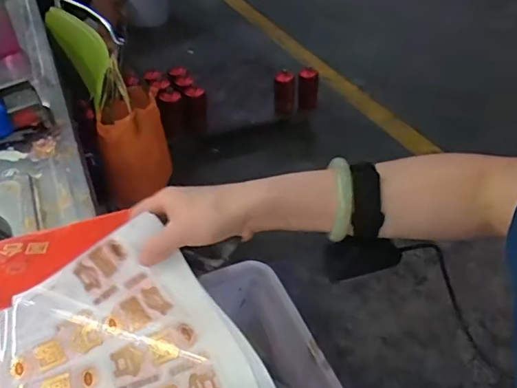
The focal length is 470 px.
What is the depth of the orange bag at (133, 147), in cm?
100.7
